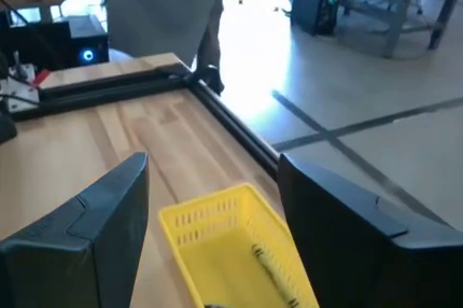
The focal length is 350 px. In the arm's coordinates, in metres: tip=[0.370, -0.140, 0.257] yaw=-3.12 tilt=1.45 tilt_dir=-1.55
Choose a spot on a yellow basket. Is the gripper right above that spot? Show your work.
Yellow basket: at (228, 236)
Going straight down, the gripper lands: below the image
Error right in the image ≈ 0.037 m
Error up in the image ≈ 0.197 m
Image right, in the arm's axes = (cos(yaw), sin(yaw)) = (cos(-3.12), sin(-3.12)) = (-1.000, -0.022)
Image up, in the arm's axes = (-sin(yaw), cos(yaw)) = (0.022, -1.000)
Move = error right · image right + error up · image up = 0.037 · (-1.000, -0.022) + 0.197 · (0.022, -1.000) = (-0.033, -0.198) m
Goal = tip + move = (0.370, -0.140) + (-0.033, -0.198) = (0.337, -0.338) m
Length of the move = √((-0.033)² + (-0.198)²) = 0.201 m
Lined up (within 0.02 m)? 0.201 ≥ 0.02, so no
